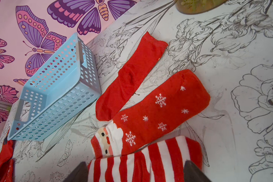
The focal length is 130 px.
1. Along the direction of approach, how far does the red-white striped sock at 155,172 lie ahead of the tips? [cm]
The red-white striped sock at 155,172: 6.2 cm.
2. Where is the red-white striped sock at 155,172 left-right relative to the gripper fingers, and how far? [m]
Best guess: 0.030 m right.
